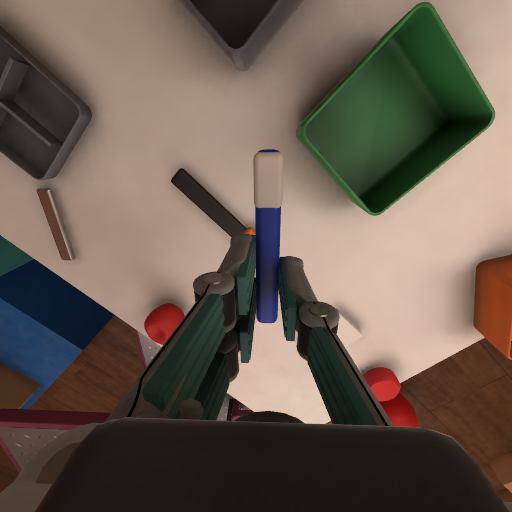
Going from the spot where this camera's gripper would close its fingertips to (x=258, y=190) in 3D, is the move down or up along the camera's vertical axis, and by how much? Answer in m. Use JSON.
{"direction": "up", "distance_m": 0.046}

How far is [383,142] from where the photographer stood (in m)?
0.268

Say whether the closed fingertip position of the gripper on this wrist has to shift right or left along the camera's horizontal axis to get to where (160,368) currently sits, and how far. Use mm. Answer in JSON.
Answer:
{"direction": "left", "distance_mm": 27}

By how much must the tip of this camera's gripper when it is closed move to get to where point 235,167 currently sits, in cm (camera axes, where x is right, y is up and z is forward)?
(-2.9, 11.5, 15.6)

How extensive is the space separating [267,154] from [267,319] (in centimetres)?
9.1

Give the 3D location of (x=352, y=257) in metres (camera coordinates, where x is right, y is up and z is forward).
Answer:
(0.123, -0.002, 0.326)

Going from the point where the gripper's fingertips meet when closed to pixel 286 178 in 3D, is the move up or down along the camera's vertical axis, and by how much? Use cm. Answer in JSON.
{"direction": "up", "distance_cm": 10.3}

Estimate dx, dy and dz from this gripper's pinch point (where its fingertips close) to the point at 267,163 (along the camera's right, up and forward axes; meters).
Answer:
(-0.001, 0.057, -0.016)

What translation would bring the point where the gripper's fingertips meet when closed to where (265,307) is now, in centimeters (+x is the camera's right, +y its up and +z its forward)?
(0.0, -1.4, 1.7)

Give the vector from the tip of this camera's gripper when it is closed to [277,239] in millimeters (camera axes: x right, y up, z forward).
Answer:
(5, 24, 0)

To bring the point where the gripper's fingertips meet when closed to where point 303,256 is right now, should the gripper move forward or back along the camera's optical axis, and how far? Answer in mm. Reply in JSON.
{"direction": "forward", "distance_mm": 197}

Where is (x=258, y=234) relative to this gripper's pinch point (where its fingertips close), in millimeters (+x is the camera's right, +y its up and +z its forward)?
(-5, 26, -1)

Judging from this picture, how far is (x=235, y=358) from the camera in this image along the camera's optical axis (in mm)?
103

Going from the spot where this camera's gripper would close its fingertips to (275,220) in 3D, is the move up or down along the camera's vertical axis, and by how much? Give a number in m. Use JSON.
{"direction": "up", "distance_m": 0.033}

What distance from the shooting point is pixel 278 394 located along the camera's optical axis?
435 mm

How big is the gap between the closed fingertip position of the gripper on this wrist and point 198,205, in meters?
0.198

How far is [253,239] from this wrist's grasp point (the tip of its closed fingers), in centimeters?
2.5

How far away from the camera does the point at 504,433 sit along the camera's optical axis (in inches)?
61.56
